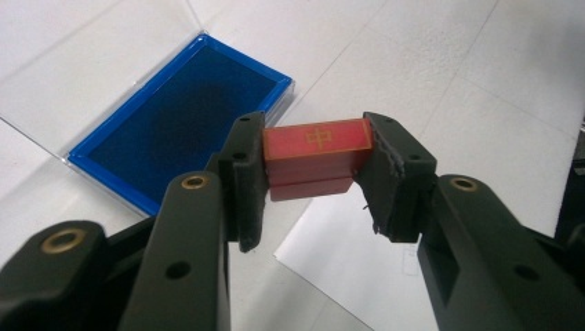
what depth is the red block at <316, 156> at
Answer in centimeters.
9.8cm
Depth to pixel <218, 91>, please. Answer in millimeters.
213mm
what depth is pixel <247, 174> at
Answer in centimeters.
8.1cm
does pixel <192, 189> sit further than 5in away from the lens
No
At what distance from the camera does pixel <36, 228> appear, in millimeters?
176mm
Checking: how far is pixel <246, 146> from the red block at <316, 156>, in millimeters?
24mm
